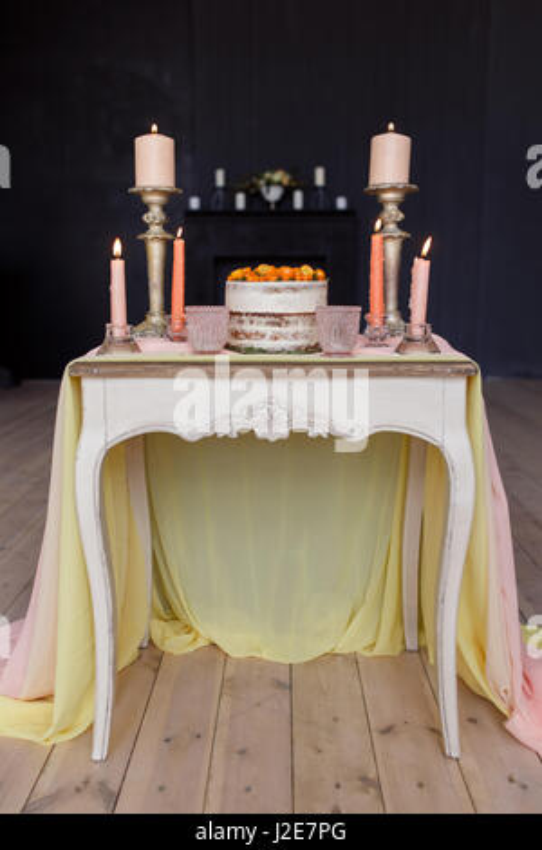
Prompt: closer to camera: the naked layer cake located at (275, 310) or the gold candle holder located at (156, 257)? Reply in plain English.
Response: When the naked layer cake located at (275, 310) and the gold candle holder located at (156, 257) are compared by distance to the camera, the closer is the naked layer cake.

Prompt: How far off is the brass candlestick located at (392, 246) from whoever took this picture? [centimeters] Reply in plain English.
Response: The camera is separated from the brass candlestick located at (392, 246) by 249.6cm.

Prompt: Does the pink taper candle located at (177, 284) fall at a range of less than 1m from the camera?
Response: no

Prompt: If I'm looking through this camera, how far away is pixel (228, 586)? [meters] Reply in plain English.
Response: Measured from the camera, pixel (228, 586) is 2.534m away.

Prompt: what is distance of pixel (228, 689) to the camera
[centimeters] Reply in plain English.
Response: The camera is separated from pixel (228, 689) by 236.6cm.

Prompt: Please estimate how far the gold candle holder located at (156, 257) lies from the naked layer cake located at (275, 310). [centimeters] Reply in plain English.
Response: As the crow flies, the gold candle holder located at (156, 257) to the naked layer cake located at (275, 310) is 50.4cm.

